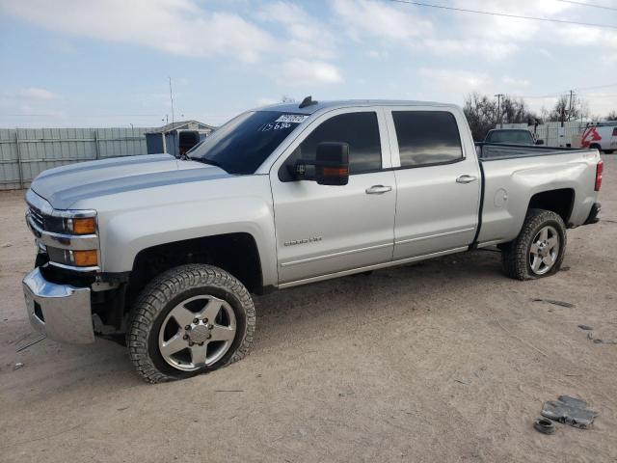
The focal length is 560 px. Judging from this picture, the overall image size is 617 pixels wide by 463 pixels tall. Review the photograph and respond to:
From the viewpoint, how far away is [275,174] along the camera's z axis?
4.04 meters

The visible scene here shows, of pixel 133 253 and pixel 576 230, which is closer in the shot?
pixel 133 253

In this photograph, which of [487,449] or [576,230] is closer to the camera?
[487,449]

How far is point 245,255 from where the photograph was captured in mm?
4176

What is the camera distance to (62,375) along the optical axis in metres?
3.99

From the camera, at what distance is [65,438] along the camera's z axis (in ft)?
10.4

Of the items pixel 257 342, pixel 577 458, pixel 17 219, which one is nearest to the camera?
pixel 577 458

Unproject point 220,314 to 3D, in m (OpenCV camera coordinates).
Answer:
(-0.64, 0.60, 4.00)

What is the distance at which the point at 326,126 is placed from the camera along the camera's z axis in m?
4.36

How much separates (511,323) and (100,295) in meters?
3.33

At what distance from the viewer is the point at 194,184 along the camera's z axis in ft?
12.3

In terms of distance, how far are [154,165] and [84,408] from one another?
189 centimetres

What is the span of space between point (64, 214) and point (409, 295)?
3415mm

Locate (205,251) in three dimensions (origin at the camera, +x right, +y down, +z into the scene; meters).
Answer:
(-0.77, 0.15, 4.18)

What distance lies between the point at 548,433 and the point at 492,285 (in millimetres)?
2864

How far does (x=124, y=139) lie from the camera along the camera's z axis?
70.5 feet

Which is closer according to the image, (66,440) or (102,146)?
(66,440)

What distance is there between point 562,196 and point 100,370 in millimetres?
5037

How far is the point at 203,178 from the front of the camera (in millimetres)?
3865

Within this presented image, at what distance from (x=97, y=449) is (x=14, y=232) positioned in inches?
296

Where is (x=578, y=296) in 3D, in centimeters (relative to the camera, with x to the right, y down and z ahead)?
(266, 64, 548)

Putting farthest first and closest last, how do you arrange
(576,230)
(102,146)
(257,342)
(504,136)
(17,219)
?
(102,146) > (504,136) > (17,219) > (576,230) > (257,342)

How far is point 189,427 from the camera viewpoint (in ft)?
10.6
